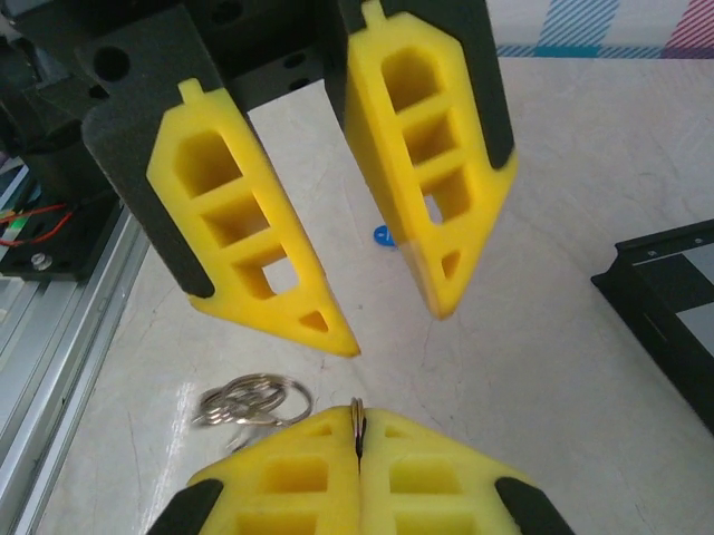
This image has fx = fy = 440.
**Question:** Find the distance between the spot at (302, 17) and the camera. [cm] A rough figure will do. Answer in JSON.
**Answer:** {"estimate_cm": 10}

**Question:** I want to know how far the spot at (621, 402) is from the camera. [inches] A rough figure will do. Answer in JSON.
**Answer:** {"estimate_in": 11}

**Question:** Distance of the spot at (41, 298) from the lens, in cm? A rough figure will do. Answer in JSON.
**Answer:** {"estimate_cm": 33}

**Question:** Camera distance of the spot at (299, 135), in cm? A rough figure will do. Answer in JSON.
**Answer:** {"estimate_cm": 45}

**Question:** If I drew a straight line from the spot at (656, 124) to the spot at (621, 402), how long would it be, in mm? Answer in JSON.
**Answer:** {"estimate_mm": 340}

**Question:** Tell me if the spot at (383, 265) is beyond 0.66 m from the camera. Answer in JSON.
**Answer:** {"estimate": false}

